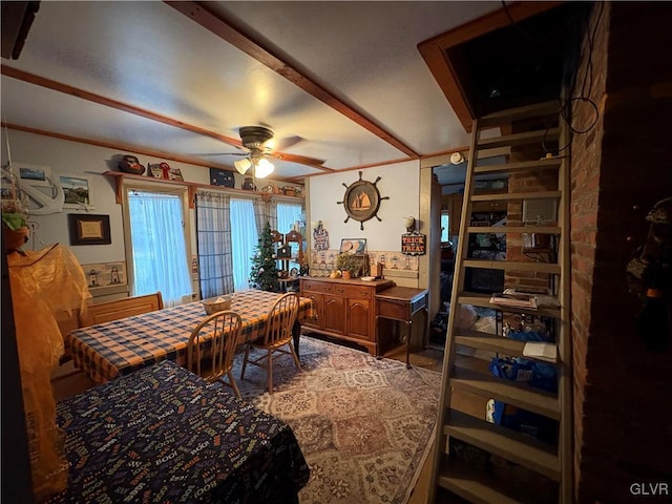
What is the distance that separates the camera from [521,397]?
52.7 inches

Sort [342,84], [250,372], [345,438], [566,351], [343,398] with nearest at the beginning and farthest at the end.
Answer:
1. [566,351]
2. [342,84]
3. [345,438]
4. [343,398]
5. [250,372]

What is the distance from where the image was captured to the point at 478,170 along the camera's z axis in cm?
179

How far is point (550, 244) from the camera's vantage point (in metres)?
1.93

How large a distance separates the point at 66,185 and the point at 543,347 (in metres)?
3.84

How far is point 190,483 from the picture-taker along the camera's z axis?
88 cm

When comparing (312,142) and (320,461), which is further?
(312,142)

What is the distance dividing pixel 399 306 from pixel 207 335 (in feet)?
6.32

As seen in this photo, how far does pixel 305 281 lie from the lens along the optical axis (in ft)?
12.7

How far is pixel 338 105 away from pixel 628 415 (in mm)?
2051

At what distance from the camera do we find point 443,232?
19.0 ft

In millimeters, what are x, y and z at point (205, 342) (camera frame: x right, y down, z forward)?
(-936, 651, 1990)

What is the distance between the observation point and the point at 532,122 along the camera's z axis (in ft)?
7.26

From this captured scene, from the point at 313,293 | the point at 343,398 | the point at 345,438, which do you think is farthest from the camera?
the point at 313,293

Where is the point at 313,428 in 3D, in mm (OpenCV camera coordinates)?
(-170, 1332, 2092)

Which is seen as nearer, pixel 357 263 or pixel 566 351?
pixel 566 351

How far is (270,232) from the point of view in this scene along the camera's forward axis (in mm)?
4043

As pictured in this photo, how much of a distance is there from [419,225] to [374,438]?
2.33 meters

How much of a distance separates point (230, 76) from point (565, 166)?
6.34 feet

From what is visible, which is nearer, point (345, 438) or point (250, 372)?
point (345, 438)

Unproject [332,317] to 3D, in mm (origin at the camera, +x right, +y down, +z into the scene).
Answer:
(-48, 853, 3611)

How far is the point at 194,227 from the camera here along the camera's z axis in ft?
11.5

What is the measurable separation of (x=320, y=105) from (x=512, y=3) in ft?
3.84
